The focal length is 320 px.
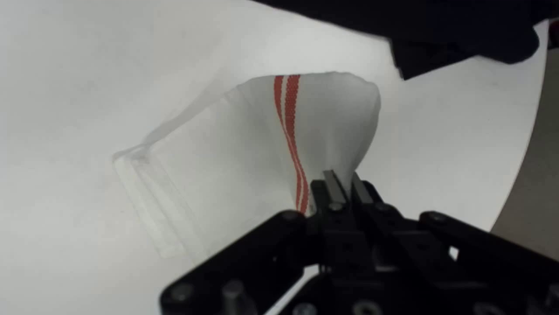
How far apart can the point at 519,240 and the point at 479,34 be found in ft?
3.90

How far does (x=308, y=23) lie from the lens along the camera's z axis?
0.34 m

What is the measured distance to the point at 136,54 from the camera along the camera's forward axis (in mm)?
357

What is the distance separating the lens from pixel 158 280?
0.41 meters

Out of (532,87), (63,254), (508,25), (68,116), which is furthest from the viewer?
(63,254)

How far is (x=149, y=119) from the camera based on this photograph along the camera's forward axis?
370 millimetres

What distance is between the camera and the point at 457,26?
303mm

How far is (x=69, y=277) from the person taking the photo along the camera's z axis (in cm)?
42.2

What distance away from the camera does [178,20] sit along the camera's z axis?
0.35 metres

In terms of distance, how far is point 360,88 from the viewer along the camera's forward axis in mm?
188

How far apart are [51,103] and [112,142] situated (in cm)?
8.3

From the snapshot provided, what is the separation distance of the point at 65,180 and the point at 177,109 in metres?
0.17

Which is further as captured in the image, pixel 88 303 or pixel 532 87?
pixel 88 303

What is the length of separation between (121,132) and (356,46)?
11.13 inches

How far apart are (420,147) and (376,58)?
0.357 feet

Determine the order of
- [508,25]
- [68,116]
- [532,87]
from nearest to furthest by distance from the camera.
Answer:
1. [508,25]
2. [532,87]
3. [68,116]

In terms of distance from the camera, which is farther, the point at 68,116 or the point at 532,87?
the point at 68,116

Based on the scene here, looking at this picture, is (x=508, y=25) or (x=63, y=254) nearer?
(x=508, y=25)

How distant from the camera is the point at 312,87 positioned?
0.645ft

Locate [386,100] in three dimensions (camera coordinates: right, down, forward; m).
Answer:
(0.115, -0.063, 0.348)

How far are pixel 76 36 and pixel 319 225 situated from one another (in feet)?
1.23

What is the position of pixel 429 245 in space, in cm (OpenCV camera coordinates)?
(4.6, 2.7, 10.0)

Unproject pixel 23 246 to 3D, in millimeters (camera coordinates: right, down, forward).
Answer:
(-334, 114, 417)
